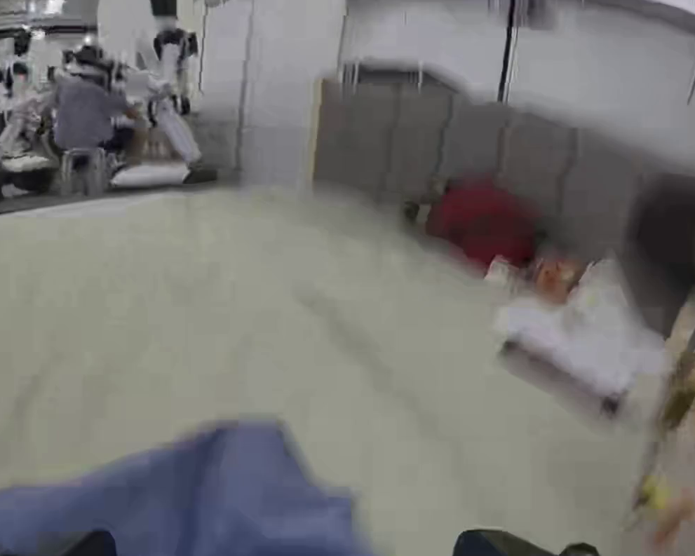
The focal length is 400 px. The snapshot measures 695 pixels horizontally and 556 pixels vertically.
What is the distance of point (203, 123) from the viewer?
3655mm

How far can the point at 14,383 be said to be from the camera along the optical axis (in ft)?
0.77

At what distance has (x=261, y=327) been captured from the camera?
399 mm

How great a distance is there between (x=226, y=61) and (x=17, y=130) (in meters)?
1.95

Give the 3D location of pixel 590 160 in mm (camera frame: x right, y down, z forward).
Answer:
(496, -255, 716)

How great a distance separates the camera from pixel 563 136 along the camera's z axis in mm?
749

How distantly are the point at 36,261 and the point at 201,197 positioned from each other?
54.7 centimetres

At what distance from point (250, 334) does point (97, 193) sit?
3.18 metres

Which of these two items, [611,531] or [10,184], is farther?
[10,184]

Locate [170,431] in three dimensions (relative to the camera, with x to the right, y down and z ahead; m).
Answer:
(-0.120, 0.103, 0.238)

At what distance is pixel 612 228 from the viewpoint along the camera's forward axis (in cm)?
70.0

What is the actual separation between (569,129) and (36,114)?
370.3 centimetres

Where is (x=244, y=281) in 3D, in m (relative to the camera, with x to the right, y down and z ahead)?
(-0.132, 0.003, 0.502)

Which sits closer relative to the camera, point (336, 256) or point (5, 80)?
point (336, 256)

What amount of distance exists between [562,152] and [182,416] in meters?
0.84

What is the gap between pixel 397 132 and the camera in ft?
3.44

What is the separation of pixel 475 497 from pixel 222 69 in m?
3.91

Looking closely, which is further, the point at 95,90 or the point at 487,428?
the point at 95,90

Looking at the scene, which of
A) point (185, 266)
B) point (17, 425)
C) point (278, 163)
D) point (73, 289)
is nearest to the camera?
point (17, 425)

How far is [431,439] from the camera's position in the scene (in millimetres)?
292

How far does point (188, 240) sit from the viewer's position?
0.62m

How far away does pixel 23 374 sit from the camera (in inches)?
9.70

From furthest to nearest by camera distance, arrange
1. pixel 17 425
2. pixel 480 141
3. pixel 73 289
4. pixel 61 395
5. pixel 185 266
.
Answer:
pixel 480 141, pixel 185 266, pixel 73 289, pixel 61 395, pixel 17 425
